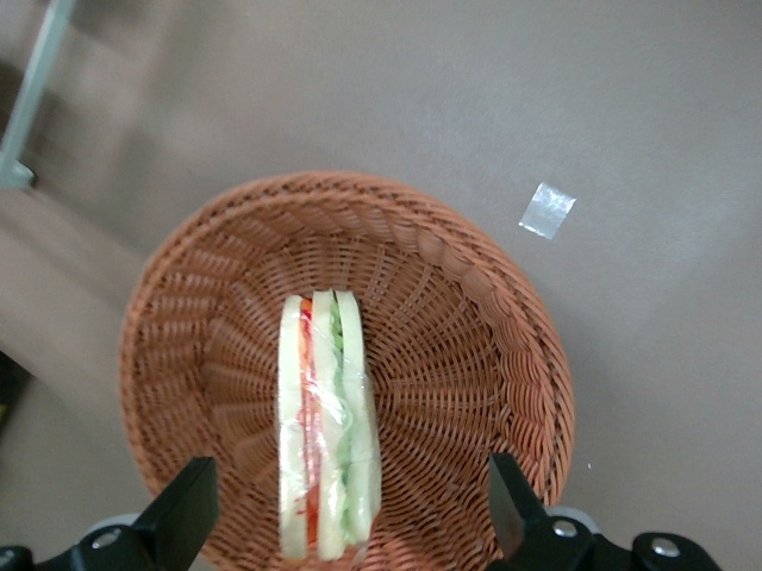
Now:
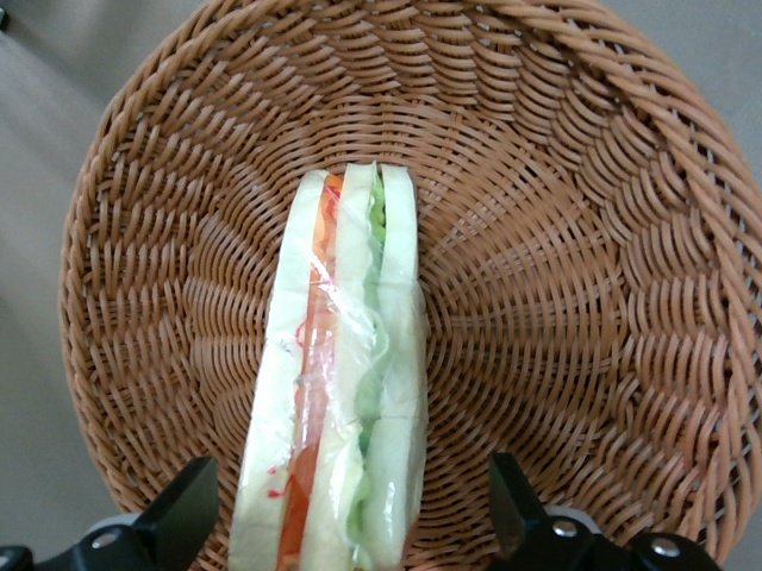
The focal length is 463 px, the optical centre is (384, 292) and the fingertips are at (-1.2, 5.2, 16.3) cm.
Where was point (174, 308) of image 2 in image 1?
[196, 387]
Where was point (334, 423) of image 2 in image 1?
[326, 470]
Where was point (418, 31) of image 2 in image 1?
[351, 211]
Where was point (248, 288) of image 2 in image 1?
[251, 370]
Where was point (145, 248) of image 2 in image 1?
[174, 349]
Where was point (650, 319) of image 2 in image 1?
[511, 373]
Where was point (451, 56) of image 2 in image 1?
[374, 223]
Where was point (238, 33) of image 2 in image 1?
[234, 219]
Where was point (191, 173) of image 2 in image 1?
[201, 295]
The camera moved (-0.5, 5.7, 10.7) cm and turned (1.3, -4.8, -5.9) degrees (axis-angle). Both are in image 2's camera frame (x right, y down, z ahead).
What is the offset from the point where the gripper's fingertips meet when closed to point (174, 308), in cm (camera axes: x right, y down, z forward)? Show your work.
In image 1: (196, 387)
Lens distortion: small
Corrected for the turn = (196, 387) rotated by (-1.3, 4.8, 5.9) degrees = (230, 378)
Parallax in y = 378 - 308 = 70 px
Pixels from centre = 378 - 292 = 86 px
Depth = (focal length * move down - pixels from centre * move ahead) / parallax = (463 * 5.7 - 86 * 10.7) / 70 = (2639.1 - 920.2) / 70 = 1718.9 / 70 = 24.6 cm
Right of the camera = (x - centre x) * depth / focal length = (174 - 384) * 24.6 / 463 = -11.2 cm
Down from the camera = (y - centre y) * depth / focal length = (308 - 292) * 24.6 / 463 = 0.9 cm
From the fingertips = (right, down, depth) - fingertips = (-11.2, 0.9, 24.6) - (-1.2, 5.2, 16.3) = (-10.0, -4.3, 8.3) cm
Between the fingers? no
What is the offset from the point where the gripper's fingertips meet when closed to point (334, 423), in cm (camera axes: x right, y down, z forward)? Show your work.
In image 1: (326, 470)
Lens distortion: small
Corrected for the turn = (326, 470) rotated by (-1.3, 4.8, 5.9) degrees = (346, 476)
Parallax in y = 476 - 423 = 53 px
Pixels from centre = 476 - 292 = 184 px
Depth = (focal length * move down - pixels from centre * move ahead) / parallax = (463 * 5.7 - 184 * 10.7) / 53 = (2639.1 - 1968.8) / 53 = 670.3 / 53 = 12.6 cm
Right of the camera = (x - centre x) * depth / focal length = (334 - 384) * 12.6 / 463 = -1.4 cm
Down from the camera = (y - centre y) * depth / focal length = (423 - 292) * 12.6 / 463 = 3.6 cm
From the fingertips = (right, down, depth) - fingertips = (-1.4, 3.6, 12.6) - (-1.2, 5.2, 16.3) = (-0.2, -1.6, -3.7) cm
Between the fingers? no
